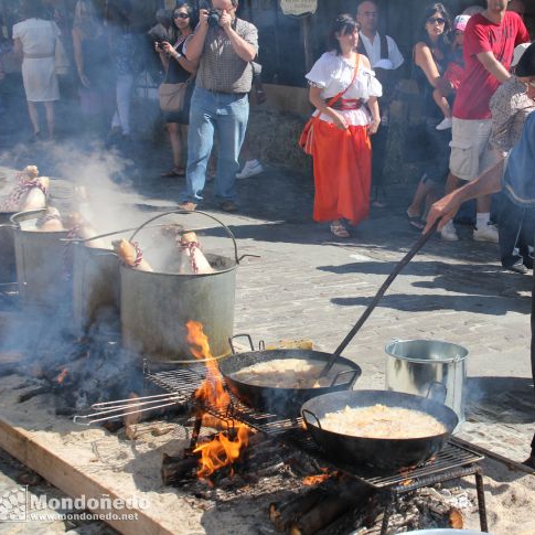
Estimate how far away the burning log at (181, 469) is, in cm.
391.6
